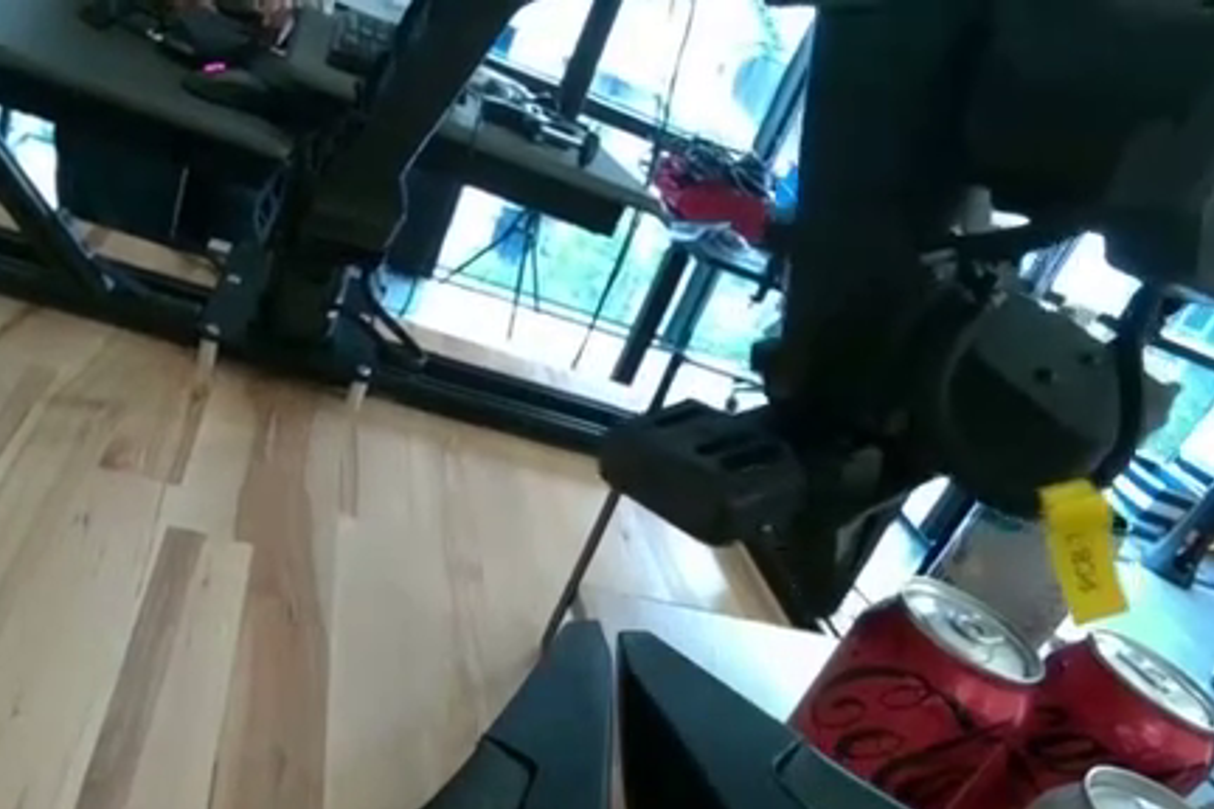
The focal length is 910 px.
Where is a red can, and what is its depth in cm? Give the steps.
Location: (911, 706)
Edges: (840, 642), (1004, 740)
Size in pixels = sqrt((1004 - 840)**2 + (740 - 642)**2) = 191 px
Real size ~ 6.6 cm
Depth = focal length * real size / size in pixels = 910 * 6.6 / 191 = 31.4 cm
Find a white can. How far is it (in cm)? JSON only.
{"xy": [993, 563], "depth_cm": 38.7}
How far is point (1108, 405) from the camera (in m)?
0.24
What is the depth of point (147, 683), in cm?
37.8
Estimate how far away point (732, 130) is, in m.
3.45
